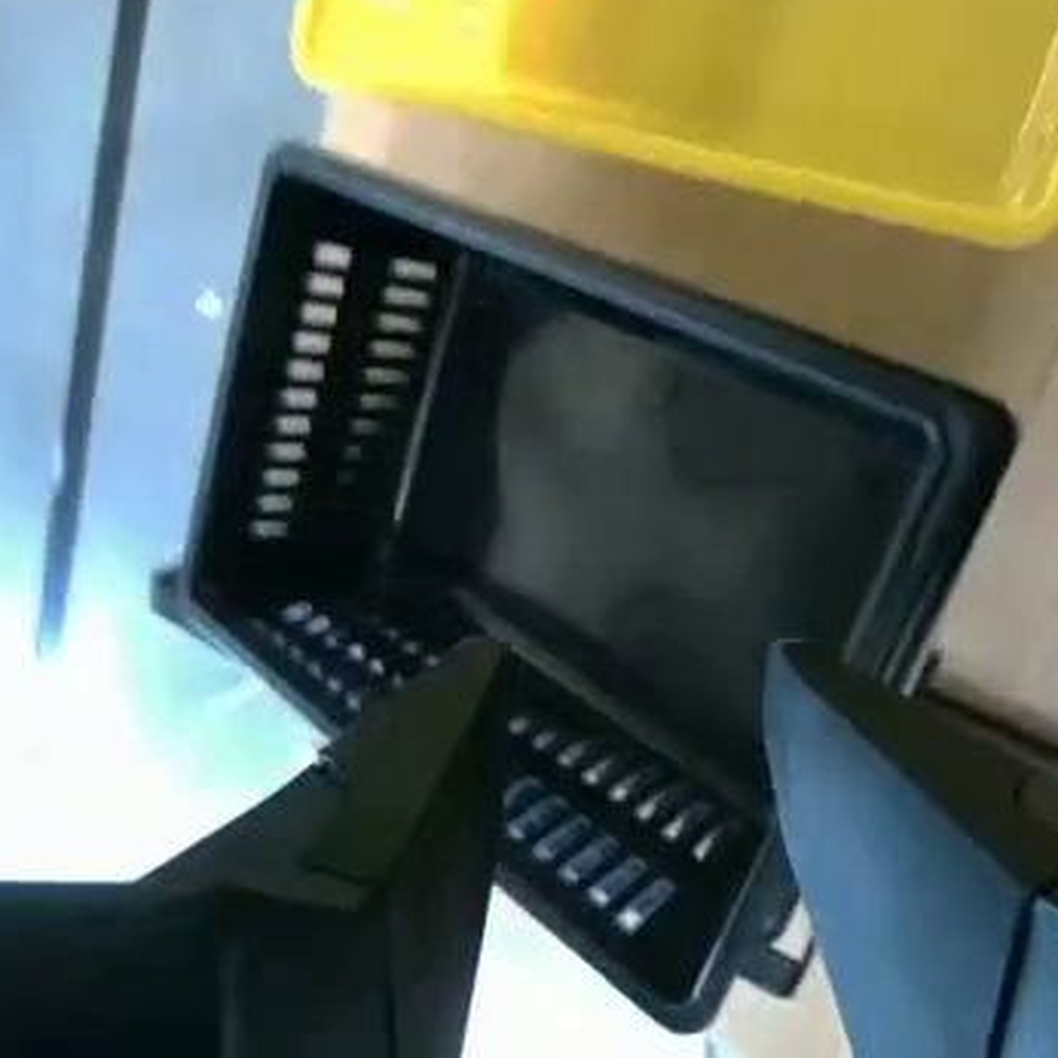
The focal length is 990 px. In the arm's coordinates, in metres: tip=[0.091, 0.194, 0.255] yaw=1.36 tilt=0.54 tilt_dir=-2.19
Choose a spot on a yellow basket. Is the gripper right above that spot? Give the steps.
Yellow basket: at (885, 90)
Going straight down, the gripper lands at: (972, 473)
Gap right in the picture: about -0.005 m
Gap up in the picture: about 0.094 m
Picture right, in the arm's axes = (cos(yaw), sin(yaw)) = (cos(1.36), sin(1.36)) = (0.209, 0.978)
Picture up, in the arm's axes = (-sin(yaw), cos(yaw)) = (-0.978, 0.209)
Move = gap right * picture right + gap up * picture up = -0.005 * (0.209, 0.978) + 0.094 * (-0.978, 0.209) = (-0.093, 0.015) m
New position = tip + move = (0.091, 0.194) + (-0.093, 0.015) = (-0.002, 0.209) m
Length of the move = sqrt((-0.093)^2 + 0.015^2) = 0.094 m
Lined up (within 0.02 m)? 0.094 >= 0.02, so no
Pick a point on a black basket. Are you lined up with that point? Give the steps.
Black basket: at (545, 460)
Going straight down, the gripper lands at: (972, 473)
Gap right in the picture: about -0.084 m
Gap up in the picture: about 0.013 m
Picture right, in the arm's axes = (cos(yaw), sin(yaw)) = (cos(1.36), sin(1.36)) = (0.209, 0.978)
Picture up, in the arm's axes = (-sin(yaw), cos(yaw)) = (-0.978, 0.209)
Move = gap right * picture right + gap up * picture up = -0.084 * (0.209, 0.978) + 0.013 * (-0.978, 0.209) = (-0.030, -0.079) m
New position = tip + move = (0.091, 0.194) + (-0.030, -0.079) = (0.061, 0.115) m
Length of the move = sqrt((-0.030)^2 + (-0.079)^2) = 0.085 m
Lined up (within 0.02 m)? 0.085 >= 0.02, so no
